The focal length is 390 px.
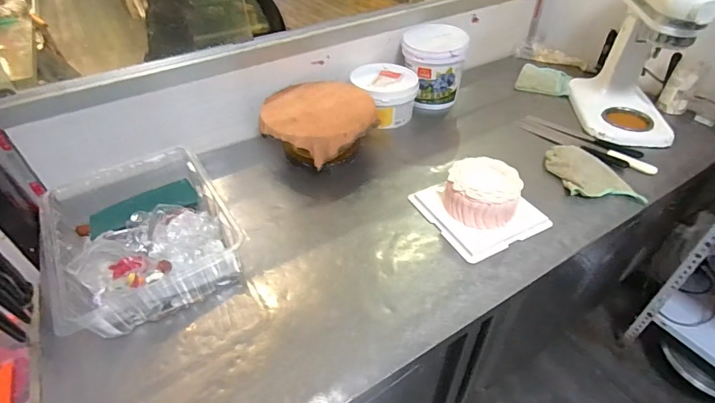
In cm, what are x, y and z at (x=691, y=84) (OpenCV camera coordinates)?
(92.9, -32.5, 109.0)

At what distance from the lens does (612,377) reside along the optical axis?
1301 mm

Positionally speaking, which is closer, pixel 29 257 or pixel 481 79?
pixel 29 257

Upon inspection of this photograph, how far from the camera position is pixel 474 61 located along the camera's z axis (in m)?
1.41

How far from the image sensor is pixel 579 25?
1367 millimetres

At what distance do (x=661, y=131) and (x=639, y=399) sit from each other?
848mm

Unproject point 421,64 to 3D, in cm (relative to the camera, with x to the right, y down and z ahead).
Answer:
(18.9, -40.7, 116.5)

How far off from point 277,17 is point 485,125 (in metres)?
1.80

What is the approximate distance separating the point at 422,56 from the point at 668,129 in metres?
0.69

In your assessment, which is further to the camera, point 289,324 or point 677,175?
point 677,175

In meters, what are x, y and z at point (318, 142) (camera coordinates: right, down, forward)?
(-0.091, -0.138, 0.918)

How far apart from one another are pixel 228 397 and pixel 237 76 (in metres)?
0.79

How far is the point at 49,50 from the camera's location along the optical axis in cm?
203.4

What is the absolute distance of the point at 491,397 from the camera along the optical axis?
1.24m

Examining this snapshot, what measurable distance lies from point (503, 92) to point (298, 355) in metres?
1.07

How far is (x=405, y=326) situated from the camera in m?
0.68

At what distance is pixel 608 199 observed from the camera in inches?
35.97

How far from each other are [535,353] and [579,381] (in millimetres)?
163

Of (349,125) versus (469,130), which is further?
(469,130)

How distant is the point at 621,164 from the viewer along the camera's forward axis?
0.99 meters

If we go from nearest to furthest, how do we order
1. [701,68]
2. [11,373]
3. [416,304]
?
[416,304], [11,373], [701,68]

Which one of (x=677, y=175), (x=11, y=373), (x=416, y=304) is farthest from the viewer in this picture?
(x=677, y=175)

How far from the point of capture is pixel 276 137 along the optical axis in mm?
939
